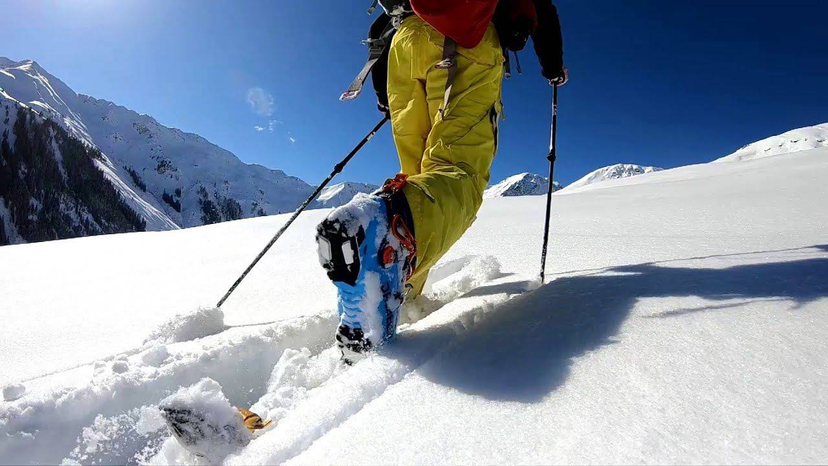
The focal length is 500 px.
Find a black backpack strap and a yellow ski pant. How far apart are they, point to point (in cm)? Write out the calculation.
Black backpack strap: at (372, 58), depth ≈ 180.2 cm
Yellow ski pant: at (443, 135), depth ≈ 137.7 cm
Gap in the image plane ≈ 43.0 cm
Depth gap = 180.2 - 137.7 = 42.5 cm
Distance = √(gap in the image plane² + depth gap²) = √(43.0² + 42.5²) = 60.5 cm
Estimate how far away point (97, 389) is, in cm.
103.3
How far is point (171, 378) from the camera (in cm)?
112.1
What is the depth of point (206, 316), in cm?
140.2
